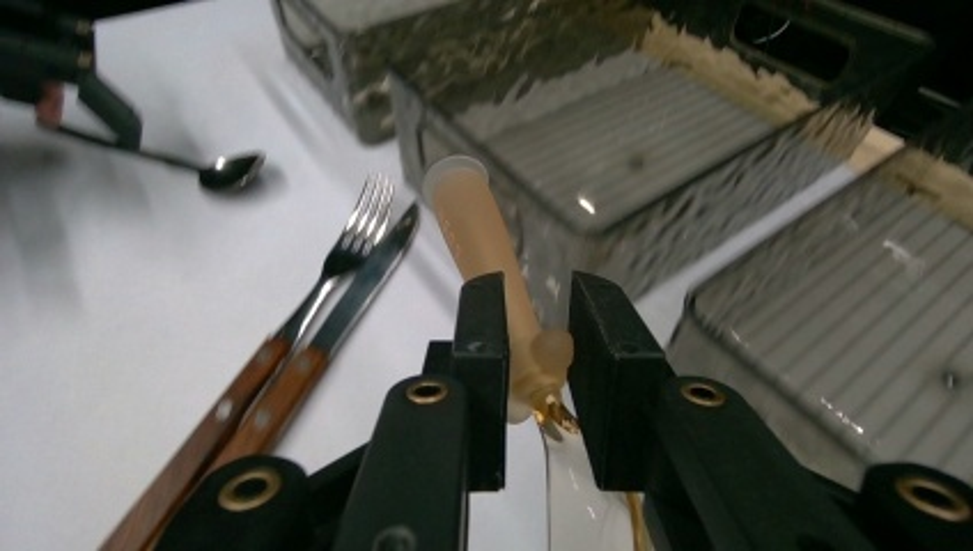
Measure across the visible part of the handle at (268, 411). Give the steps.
Physical size ~ 1.6 cm
Opposite edges: (255, 401), (287, 424)
Size in the image = sqrt((287 - 255)**2 + (424 - 401)**2) = 39 px
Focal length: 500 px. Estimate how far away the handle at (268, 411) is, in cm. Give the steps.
Distance from the camera = focal length * physical size / size in the image = 500 * 1.6 / 39 = 20.5 cm
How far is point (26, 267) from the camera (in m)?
0.26
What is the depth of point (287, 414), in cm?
20.2
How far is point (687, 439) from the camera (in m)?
0.06
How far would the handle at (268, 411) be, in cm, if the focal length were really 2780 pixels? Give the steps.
Distance from the camera = focal length * physical size / size in the image = 2780 * 1.6 / 39 = 114.1 cm
